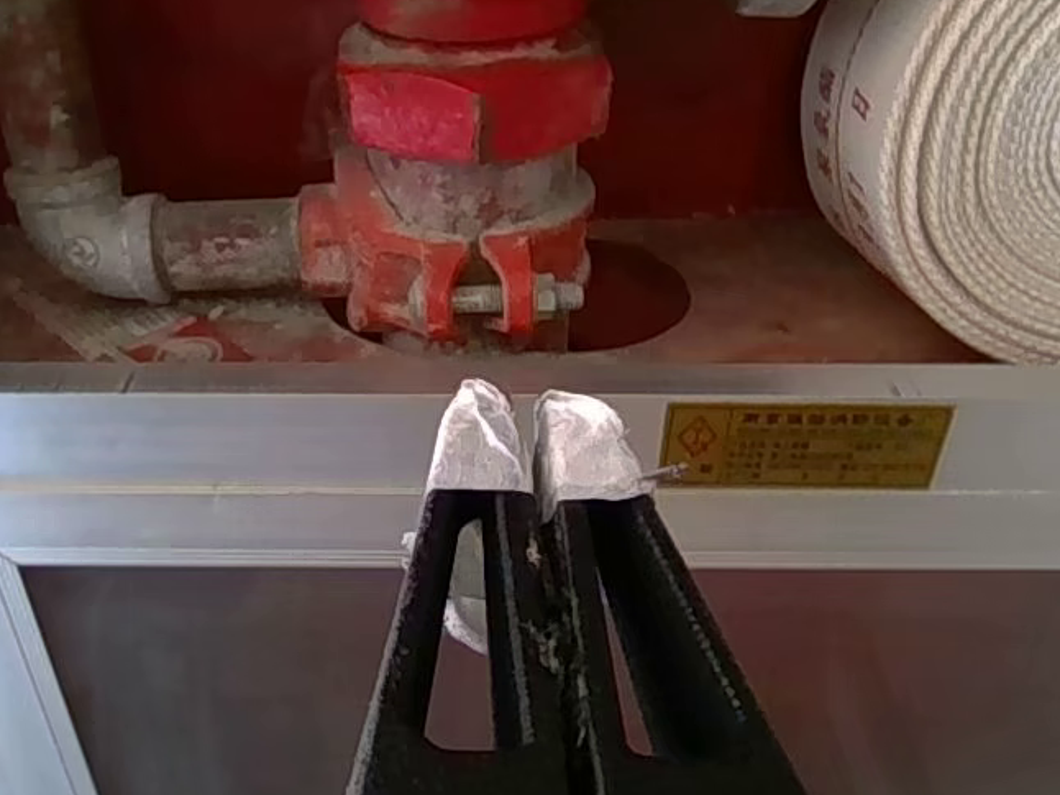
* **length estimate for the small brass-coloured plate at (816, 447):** 9.3 cm
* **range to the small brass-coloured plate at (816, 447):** 35.2 cm
